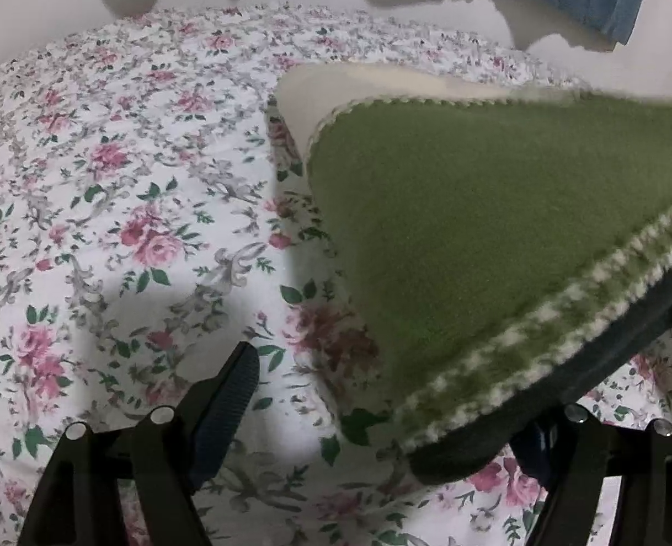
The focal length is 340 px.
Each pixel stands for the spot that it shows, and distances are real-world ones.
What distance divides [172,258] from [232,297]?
0.041m

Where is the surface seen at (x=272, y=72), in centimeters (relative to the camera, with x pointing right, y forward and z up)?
(-7.0, 30.2, 20.5)

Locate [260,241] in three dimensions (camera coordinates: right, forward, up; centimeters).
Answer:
(-4.0, 17.6, 1.6)

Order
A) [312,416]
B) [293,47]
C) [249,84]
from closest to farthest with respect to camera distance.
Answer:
1. [312,416]
2. [249,84]
3. [293,47]

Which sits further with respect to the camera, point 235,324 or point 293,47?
point 293,47

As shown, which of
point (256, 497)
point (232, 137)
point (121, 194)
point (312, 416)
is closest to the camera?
point (256, 497)

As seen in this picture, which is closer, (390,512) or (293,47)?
(390,512)

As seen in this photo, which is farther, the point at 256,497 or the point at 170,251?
the point at 170,251

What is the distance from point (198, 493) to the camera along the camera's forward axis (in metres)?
0.095

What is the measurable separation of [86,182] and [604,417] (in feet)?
1.158

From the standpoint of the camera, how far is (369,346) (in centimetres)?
14.7

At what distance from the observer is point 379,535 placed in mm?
94

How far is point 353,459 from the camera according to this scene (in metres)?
0.112

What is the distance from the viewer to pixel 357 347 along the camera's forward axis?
0.146 metres

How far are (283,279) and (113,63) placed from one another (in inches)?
15.30

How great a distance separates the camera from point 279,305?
0.509 feet

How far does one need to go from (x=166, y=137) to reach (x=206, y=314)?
0.515 feet

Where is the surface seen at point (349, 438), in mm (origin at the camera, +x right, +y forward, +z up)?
(4, 117, -63)

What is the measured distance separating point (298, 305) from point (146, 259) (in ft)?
0.280

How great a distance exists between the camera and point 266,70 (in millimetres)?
305

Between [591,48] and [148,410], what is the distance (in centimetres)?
134.4

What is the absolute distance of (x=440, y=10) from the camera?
0.601 meters

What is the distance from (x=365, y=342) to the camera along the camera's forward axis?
148mm
